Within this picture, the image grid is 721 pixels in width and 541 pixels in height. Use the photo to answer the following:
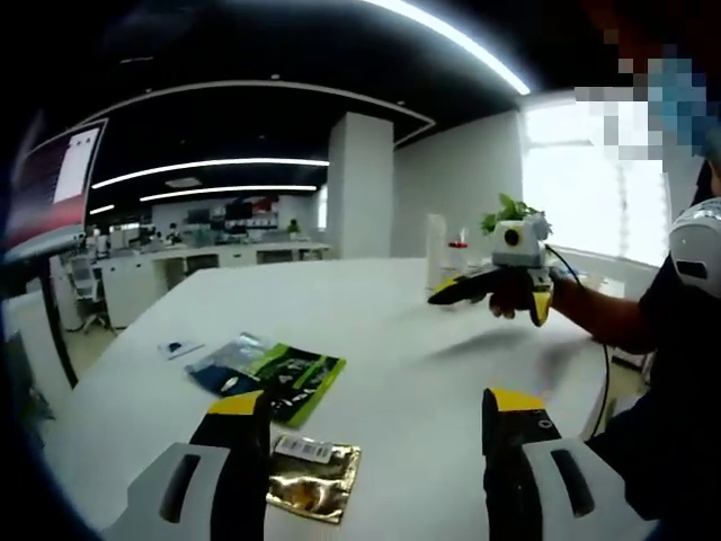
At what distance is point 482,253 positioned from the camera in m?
2.74

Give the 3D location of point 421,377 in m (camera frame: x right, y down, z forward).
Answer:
(0.054, 0.099, 0.239)

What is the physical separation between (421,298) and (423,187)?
135.21 inches

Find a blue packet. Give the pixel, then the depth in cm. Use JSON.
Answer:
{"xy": [225, 362], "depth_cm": 23.0}

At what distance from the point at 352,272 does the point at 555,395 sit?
2.446 ft

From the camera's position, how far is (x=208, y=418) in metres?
0.07

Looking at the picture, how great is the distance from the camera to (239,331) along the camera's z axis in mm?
322

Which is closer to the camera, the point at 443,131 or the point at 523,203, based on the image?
the point at 523,203

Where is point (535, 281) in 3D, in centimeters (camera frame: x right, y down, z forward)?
(18.9, -0.4, 23.0)

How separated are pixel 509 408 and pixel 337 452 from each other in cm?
12.0

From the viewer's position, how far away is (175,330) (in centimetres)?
29.3

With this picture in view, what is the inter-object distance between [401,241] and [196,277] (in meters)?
3.71

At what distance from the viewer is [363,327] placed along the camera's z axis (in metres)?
0.37

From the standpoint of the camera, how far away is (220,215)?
172.58 inches

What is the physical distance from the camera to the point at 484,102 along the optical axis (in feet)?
6.97

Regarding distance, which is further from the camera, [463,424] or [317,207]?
[317,207]

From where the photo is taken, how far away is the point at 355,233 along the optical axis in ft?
9.71

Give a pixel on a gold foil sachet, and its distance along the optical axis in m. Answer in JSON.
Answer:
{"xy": [314, 480], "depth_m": 0.110}

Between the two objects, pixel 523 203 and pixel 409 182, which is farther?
pixel 409 182

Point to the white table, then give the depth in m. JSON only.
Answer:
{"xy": [427, 372], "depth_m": 0.248}

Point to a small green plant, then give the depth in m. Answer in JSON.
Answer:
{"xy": [512, 211], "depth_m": 0.970}
